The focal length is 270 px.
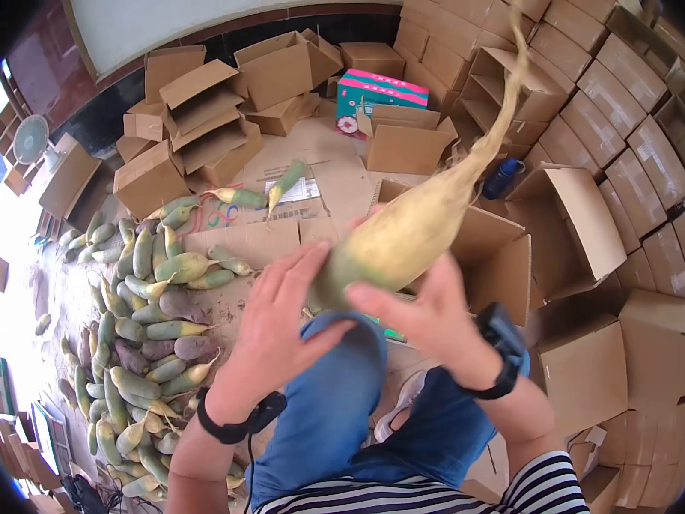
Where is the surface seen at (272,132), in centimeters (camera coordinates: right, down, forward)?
(-28.5, -50.7, 96.3)

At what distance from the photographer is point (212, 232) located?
0.774 metres

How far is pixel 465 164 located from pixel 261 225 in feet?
2.529

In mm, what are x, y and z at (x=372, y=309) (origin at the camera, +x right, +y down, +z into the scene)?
(20, 35, 175)

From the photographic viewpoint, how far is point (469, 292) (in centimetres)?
71.4

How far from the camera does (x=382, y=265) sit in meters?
0.159

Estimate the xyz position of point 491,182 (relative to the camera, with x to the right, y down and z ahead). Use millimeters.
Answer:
(589, -298, 899)

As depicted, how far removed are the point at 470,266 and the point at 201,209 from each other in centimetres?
94.0

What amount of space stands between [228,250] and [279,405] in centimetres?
62.6

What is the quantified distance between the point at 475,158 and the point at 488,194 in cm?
101.8

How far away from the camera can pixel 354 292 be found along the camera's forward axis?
17.6 centimetres

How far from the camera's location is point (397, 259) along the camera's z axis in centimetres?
15.1

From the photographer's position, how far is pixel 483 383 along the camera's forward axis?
0.191 metres

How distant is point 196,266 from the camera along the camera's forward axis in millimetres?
690

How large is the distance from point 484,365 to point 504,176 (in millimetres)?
950

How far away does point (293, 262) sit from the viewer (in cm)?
21.1

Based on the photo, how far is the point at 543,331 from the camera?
79.8 cm
